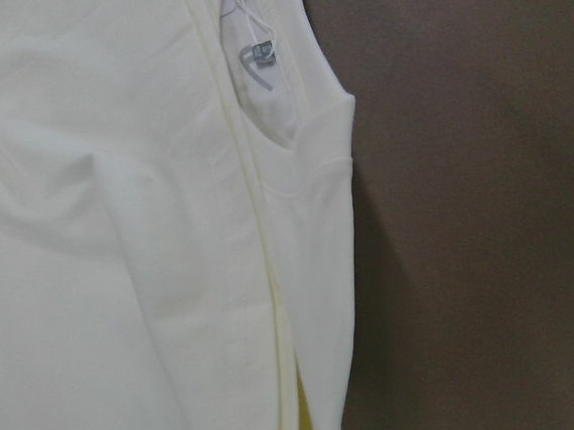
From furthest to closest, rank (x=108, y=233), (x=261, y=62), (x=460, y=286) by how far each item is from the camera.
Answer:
1. (x=108, y=233)
2. (x=261, y=62)
3. (x=460, y=286)

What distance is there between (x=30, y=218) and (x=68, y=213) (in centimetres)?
3.6

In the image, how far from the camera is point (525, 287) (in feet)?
0.72

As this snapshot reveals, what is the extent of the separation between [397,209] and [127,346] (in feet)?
0.57

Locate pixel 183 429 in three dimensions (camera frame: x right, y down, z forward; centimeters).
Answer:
(-5.6, 11.6, 25.0)

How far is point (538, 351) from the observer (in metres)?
0.22

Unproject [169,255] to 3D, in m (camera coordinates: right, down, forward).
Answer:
(-0.063, 0.022, 0.249)

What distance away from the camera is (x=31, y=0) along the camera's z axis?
1.016 ft

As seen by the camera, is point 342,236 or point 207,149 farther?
point 207,149

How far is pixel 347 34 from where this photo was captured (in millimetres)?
247

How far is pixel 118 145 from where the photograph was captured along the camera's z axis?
0.902 ft

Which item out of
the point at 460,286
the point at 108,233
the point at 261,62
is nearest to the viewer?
the point at 460,286

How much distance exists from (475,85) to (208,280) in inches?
6.50

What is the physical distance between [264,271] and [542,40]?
172 millimetres

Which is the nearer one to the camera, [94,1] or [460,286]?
[460,286]

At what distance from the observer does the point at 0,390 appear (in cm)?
30.2

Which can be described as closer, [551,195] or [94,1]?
[551,195]

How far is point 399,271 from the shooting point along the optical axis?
0.772 ft

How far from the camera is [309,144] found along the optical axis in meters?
0.23

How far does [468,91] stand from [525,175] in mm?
49

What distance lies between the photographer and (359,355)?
0.789 feet

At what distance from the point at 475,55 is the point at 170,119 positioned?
6.44 inches

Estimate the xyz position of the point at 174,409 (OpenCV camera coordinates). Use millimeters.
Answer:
(-62, 107, 254)
